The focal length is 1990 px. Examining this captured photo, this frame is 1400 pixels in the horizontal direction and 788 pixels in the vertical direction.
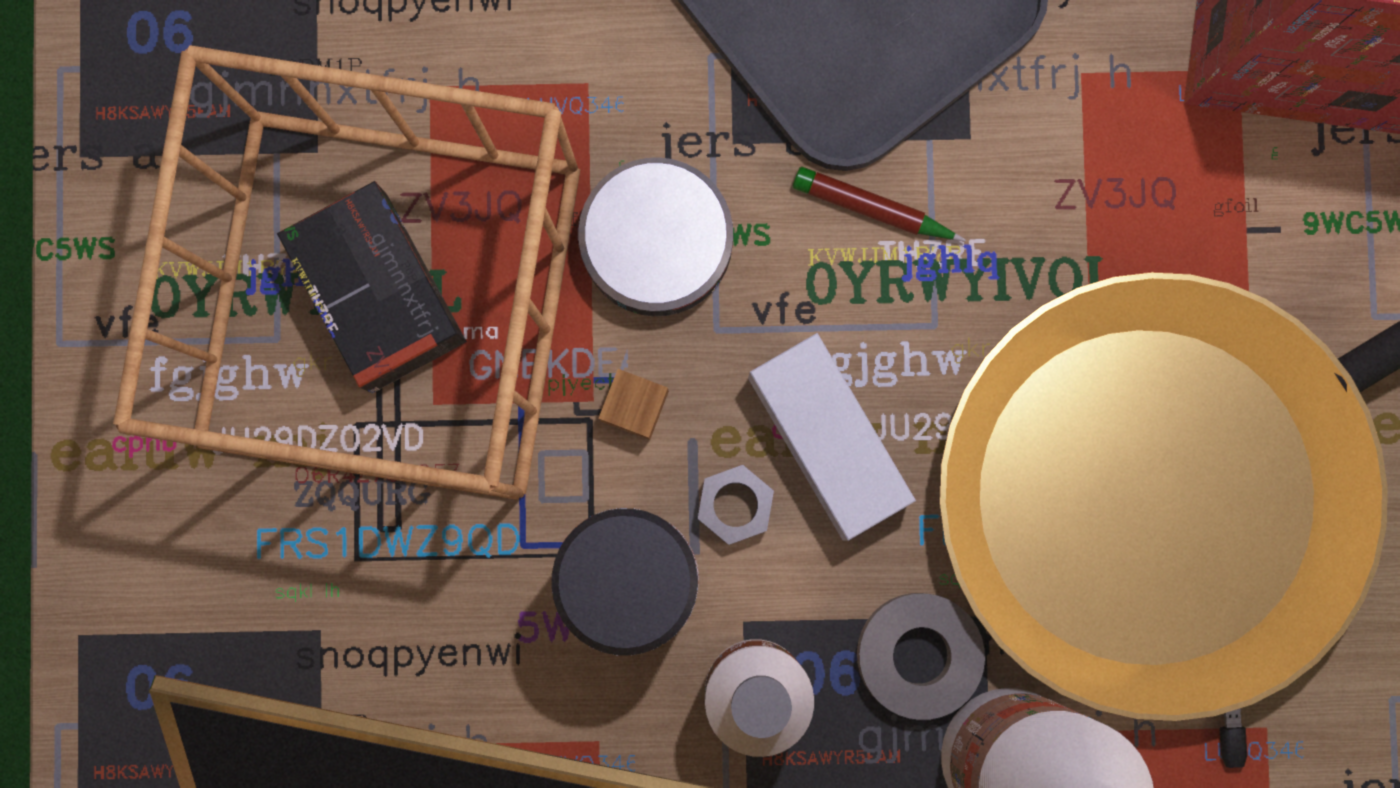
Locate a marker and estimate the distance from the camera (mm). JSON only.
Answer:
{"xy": [869, 204], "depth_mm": 1107}

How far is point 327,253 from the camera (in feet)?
3.52

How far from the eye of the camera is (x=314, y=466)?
1.10 metres

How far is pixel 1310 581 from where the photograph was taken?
1.09 metres

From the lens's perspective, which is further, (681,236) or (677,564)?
(681,236)

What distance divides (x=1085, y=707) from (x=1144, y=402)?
17.3 cm

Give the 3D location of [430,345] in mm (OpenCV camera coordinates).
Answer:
(-145, -26, 1070)

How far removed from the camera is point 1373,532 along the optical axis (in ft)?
3.50

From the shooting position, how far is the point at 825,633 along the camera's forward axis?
3.619 feet

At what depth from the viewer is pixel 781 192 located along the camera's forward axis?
1.12m

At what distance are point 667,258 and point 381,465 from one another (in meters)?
0.22

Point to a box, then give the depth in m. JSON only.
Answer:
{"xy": [371, 287], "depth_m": 1.072}

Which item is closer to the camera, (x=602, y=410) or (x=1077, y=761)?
(x=1077, y=761)

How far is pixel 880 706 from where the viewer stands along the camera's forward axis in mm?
1100

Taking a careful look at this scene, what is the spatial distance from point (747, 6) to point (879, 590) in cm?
33.8

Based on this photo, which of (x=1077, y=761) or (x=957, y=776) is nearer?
(x=1077, y=761)

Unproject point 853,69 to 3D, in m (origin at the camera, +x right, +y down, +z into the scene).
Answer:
(0.087, -0.184, 1.124)

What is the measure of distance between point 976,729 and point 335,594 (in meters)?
0.36

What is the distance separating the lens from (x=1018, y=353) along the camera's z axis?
108.5 centimetres
